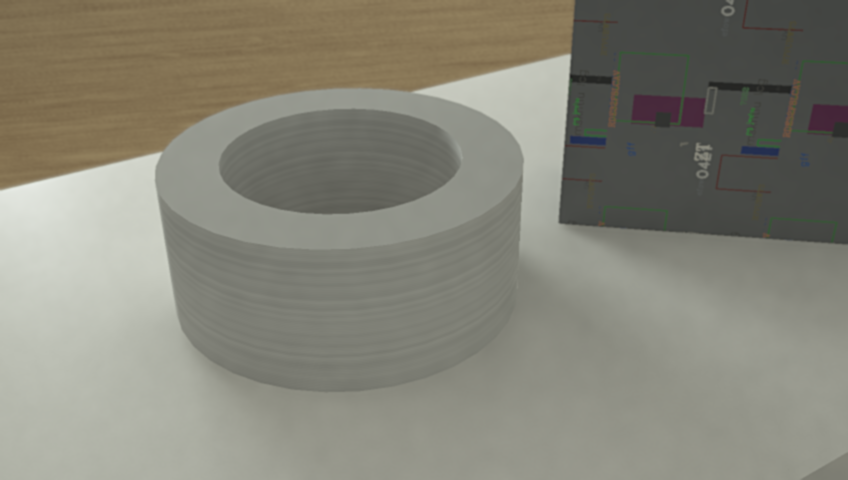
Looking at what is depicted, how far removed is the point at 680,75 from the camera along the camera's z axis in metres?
0.327

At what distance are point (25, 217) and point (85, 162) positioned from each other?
2601mm

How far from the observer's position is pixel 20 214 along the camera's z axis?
37.2cm

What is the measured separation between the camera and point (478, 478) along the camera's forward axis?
24.9cm

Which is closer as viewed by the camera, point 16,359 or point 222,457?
point 222,457

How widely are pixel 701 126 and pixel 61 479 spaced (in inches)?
9.08

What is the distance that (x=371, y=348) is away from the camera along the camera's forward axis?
27.3 cm

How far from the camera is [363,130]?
34.1cm

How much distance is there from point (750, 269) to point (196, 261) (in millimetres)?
188

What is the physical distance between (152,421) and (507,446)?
0.323ft

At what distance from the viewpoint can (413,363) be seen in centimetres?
28.0

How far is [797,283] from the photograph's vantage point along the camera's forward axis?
32.7 cm

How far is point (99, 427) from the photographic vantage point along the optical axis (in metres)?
0.267

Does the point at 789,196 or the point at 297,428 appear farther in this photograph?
the point at 789,196

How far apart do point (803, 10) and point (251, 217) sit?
0.186 meters

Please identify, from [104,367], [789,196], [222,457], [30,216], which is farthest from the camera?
[30,216]

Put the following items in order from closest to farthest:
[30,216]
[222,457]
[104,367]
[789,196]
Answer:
[222,457], [104,367], [789,196], [30,216]

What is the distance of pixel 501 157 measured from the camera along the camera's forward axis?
303mm

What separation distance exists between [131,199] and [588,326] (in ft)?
0.619

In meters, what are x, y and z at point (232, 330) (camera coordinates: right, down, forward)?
(-0.055, 0.026, 0.278)

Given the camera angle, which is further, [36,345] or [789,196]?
[789,196]

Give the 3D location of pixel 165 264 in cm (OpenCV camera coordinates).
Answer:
(-9.1, 0.9, 34.0)

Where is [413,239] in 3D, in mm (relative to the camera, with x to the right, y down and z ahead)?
(-3, 0, 259)
